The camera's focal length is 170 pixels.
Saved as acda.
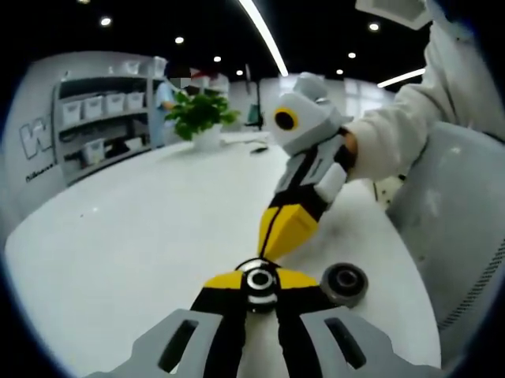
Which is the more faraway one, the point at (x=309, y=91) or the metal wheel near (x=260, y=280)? the point at (x=309, y=91)
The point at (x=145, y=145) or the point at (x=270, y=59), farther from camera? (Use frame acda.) the point at (x=270, y=59)
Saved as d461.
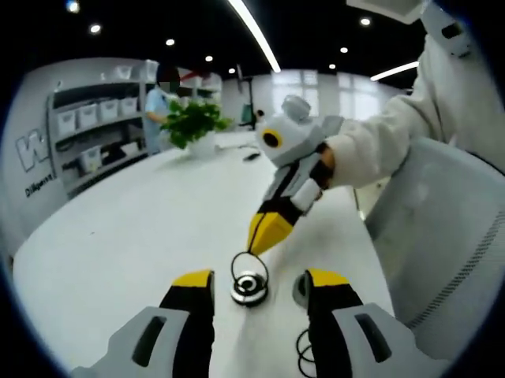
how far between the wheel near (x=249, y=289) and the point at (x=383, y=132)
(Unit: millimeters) approximately 295 millimetres
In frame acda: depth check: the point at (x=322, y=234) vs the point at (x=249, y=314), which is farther the point at (x=322, y=234)
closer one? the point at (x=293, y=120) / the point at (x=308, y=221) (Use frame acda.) the point at (x=308, y=221)
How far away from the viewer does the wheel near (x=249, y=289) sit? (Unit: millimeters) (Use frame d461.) approximately 157 millimetres
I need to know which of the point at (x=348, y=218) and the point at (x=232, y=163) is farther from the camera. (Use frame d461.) the point at (x=232, y=163)
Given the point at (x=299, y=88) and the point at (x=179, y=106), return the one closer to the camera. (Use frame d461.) the point at (x=179, y=106)
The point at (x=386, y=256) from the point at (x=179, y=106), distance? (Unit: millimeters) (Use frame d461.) approximately 933 millimetres
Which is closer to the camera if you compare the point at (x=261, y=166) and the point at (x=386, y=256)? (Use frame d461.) the point at (x=386, y=256)
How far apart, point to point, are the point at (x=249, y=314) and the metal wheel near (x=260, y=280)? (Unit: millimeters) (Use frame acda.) approximately 31 millimetres
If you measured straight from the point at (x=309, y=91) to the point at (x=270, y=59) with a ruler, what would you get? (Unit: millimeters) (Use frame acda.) approximately 5367 millimetres
